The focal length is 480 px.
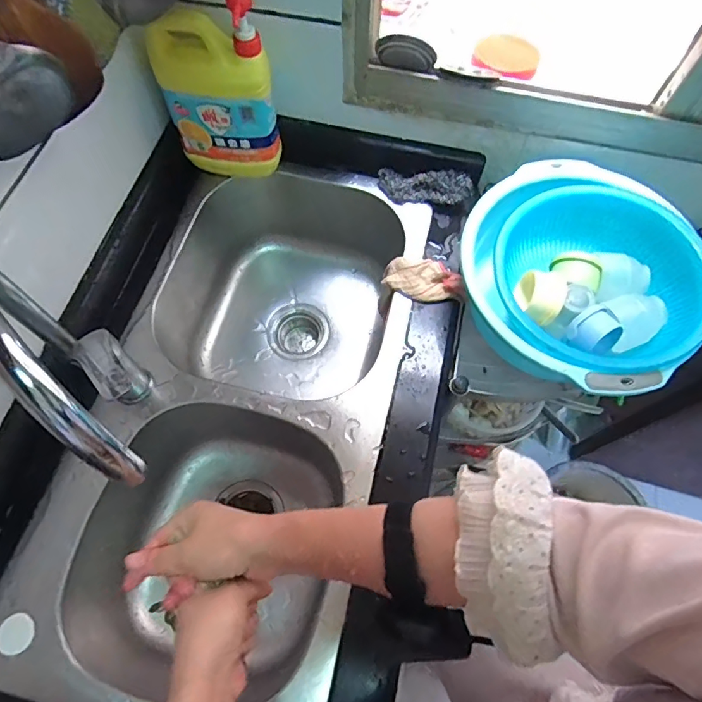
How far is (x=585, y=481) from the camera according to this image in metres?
1.116

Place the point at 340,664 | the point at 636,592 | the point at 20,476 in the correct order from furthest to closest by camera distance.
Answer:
1. the point at 20,476
2. the point at 340,664
3. the point at 636,592

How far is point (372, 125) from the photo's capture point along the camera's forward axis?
2.309ft

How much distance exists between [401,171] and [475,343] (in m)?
0.289

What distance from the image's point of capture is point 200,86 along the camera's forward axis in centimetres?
61.2

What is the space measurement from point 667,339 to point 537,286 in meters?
0.162

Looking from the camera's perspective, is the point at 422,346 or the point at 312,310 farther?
the point at 312,310

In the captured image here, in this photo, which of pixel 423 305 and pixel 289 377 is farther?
pixel 289 377

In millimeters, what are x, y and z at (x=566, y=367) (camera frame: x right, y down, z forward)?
(242, 18, 538)

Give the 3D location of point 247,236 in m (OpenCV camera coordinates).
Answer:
(-0.183, -0.202, 0.849)

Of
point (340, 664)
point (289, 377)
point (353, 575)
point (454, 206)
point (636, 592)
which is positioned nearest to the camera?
point (636, 592)

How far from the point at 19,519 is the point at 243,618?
380 mm

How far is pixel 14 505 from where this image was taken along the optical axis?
1.858 ft

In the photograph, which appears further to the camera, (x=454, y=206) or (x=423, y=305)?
(x=454, y=206)

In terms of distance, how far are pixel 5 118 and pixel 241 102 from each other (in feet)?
0.959

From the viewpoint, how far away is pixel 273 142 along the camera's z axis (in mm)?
697

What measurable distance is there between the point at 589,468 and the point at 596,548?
37.07 inches

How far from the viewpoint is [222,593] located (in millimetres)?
371

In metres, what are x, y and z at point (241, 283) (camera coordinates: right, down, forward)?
(-0.204, -0.127, 0.895)

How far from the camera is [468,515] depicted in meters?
0.301

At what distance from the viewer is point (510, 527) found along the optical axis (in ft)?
0.909

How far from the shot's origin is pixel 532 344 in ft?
1.816

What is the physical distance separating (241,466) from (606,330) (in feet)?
1.808
